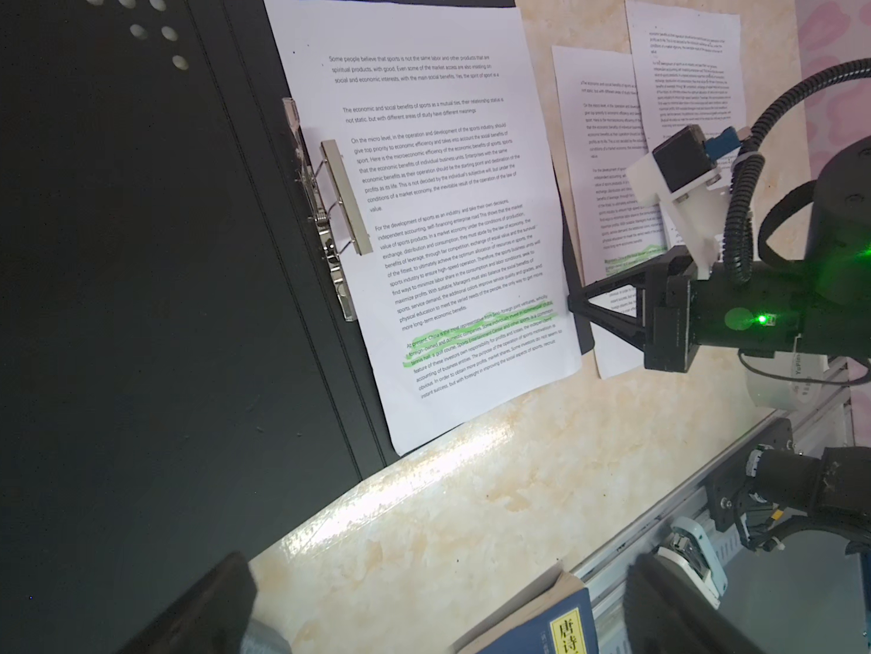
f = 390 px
How far away is the sheet at (x=410, y=81) from the hand's fingertips? Round it.
Answer:
12 in
how much do we translate the arm in the plane normal to the approach direction to target the yellow label at (x=566, y=628)
Round it.
Answer:
5 in to the right, 11 in down
If I'm looking through this camera, how far away is the yellow label at (x=566, y=628)? Round it.
Answer:
14 in
